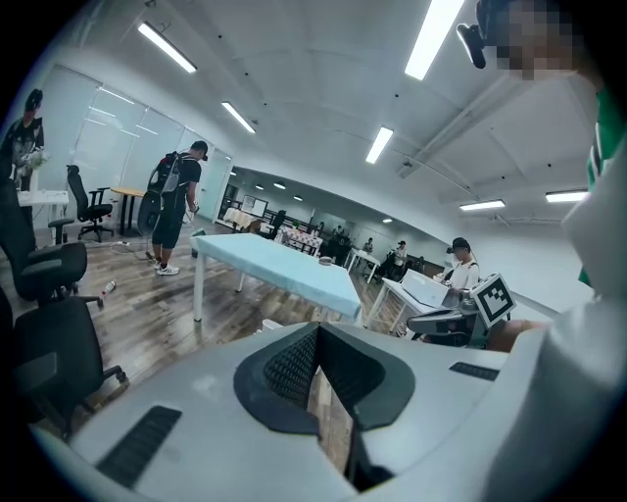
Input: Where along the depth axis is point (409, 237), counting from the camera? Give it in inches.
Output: 187.9 inches.
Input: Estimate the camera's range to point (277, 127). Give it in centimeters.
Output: 344.3 centimeters.
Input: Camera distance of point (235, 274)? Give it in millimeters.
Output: 2066 millimeters.
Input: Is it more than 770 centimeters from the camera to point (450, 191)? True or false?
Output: False.
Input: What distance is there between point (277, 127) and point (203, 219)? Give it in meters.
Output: 3.777 meters.
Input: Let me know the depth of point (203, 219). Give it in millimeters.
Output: 4277 millimeters.
